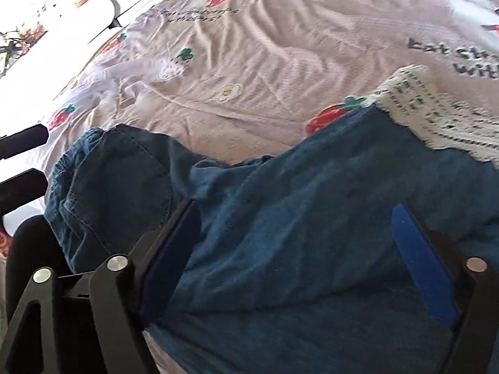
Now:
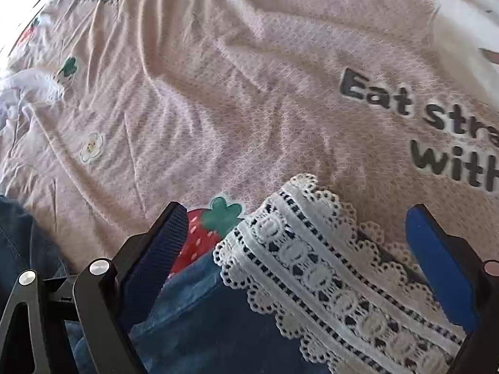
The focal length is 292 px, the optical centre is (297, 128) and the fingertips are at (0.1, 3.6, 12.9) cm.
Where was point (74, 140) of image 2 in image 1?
[204, 94]
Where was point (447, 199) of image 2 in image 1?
[480, 83]
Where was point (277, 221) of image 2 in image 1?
[399, 78]
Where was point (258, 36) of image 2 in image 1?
[350, 28]
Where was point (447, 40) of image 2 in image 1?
[462, 22]
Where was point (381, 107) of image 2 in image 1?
[432, 52]
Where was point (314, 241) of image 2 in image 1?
[420, 90]
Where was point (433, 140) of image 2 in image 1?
[464, 63]
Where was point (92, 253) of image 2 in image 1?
[240, 147]
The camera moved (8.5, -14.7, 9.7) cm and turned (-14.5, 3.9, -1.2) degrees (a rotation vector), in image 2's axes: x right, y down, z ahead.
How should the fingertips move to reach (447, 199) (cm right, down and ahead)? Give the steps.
In image 1: (480, 83)
Lens distortion: too large to triangulate
Depth: about 15.0 cm
Right of the camera: about 8.7 cm
Down from the camera: about 4.1 cm
Offset = (right, down, depth) - fingertips = (8.7, 4.1, 15.0) - (0.1, 3.6, 12.9) = (8.6, 0.5, 2.1) cm
Would closing now pinch that exact spot? no
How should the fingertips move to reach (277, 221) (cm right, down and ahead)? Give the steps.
In image 1: (399, 78)
Lens distortion: small
With the camera's turn undone = (399, 78) rotated by (14.5, -3.9, 1.2) degrees = (386, 1)
Parallax in y = 1 - 221 = -220 px
Pixels from centre = 1 - 128 = -127 px
Depth = (focal length * move down - pixels from centre * move ahead) / parallax = (292 * (-14.7) - (-127) * 9.7) / (-220) = (-4292.4 - (-1231.9)) / (-220) = -3060.5 / (-220) = 13.9 cm
Right of the camera: about -1.0 cm
Down from the camera: about 4.6 cm
Offset = (right, down, depth) - fingertips = (-1.0, 4.6, 13.9) - (0.1, 3.6, 12.9) = (-1.1, 1.0, 1.0) cm
Would closing now pinch that exact spot? maybe
